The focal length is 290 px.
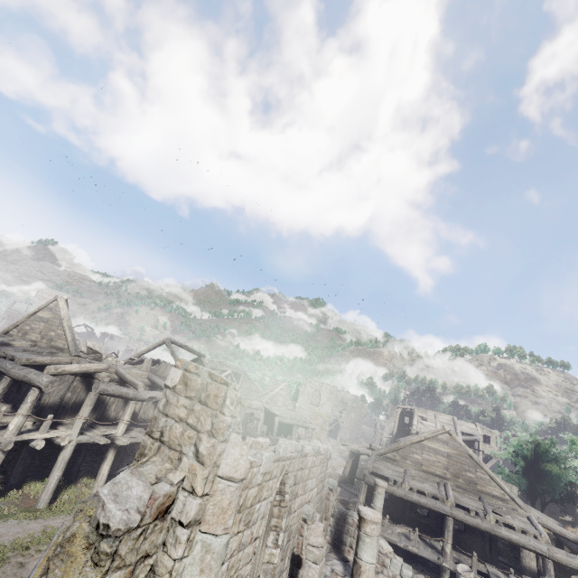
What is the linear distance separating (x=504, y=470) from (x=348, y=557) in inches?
740

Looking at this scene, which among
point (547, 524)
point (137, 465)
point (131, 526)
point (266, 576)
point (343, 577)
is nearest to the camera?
point (131, 526)

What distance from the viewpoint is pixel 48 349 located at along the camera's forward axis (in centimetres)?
1617

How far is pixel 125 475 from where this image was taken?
11.9 ft

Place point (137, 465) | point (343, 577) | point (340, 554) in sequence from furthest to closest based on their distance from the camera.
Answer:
point (340, 554)
point (343, 577)
point (137, 465)

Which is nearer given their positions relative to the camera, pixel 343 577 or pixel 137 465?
pixel 137 465

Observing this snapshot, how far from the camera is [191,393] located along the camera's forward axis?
458 centimetres

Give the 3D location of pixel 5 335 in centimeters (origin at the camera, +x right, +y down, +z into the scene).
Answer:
(-1837, 302, 1875)

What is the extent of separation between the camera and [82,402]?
15.1m

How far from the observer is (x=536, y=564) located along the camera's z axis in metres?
15.1

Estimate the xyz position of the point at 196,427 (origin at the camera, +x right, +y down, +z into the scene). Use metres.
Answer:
(-1.38, 2.07, 4.32)

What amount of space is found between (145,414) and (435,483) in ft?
60.9

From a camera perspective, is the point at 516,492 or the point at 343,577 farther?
the point at 516,492

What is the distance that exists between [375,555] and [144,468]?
626cm

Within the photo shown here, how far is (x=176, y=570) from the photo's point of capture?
12.1 ft

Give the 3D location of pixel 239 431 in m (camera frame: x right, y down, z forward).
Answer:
(-0.76, 2.18, 4.44)

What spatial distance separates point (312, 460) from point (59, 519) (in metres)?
9.88

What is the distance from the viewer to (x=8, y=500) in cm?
1148

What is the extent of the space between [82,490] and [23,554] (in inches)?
202

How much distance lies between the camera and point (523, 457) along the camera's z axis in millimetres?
25094

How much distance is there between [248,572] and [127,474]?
5281 mm

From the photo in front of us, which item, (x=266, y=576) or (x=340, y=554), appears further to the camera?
(x=340, y=554)

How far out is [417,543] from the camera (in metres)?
15.7
